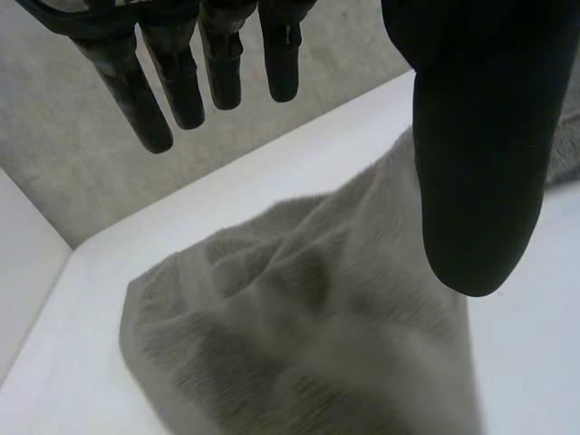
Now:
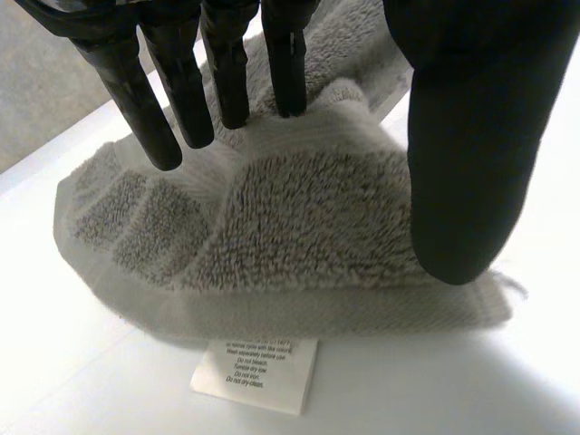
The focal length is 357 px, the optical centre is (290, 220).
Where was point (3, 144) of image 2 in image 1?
[110, 206]
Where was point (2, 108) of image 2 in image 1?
[117, 179]
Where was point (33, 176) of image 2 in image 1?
[130, 241]
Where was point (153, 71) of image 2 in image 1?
[238, 159]
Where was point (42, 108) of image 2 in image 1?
[145, 181]
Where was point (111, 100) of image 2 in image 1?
[200, 179]
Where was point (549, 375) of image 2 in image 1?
out of view
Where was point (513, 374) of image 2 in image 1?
out of view
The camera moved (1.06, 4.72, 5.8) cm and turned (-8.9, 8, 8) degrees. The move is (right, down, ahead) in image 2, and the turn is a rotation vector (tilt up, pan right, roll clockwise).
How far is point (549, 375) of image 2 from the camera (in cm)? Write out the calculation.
In image 1: out of view, so can't triangulate
Estimated depth ≈ 11.8 cm
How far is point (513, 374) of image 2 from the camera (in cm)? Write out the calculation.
In image 1: out of view, so can't triangulate
Estimated depth ≈ 12.1 cm
